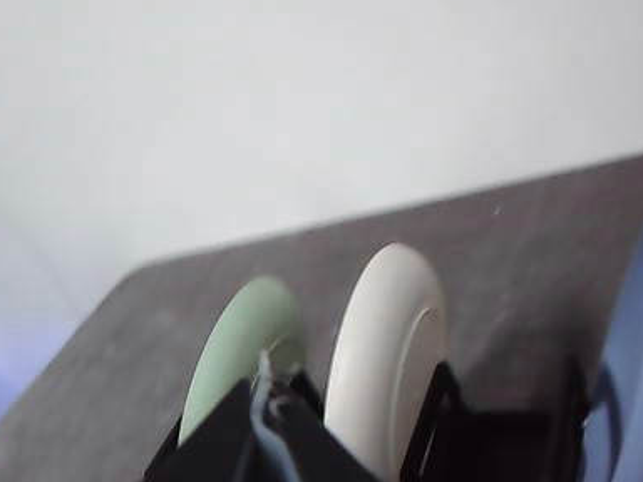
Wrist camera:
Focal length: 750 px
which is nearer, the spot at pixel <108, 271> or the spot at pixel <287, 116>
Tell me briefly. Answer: The spot at pixel <287, 116> is nearer the lens.
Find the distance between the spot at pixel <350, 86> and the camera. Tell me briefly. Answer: Close to 0.857 m.
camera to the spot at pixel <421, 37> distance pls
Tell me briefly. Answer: Maybe 0.793 m.
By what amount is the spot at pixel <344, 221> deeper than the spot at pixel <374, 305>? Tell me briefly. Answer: Estimated 0.521 m.
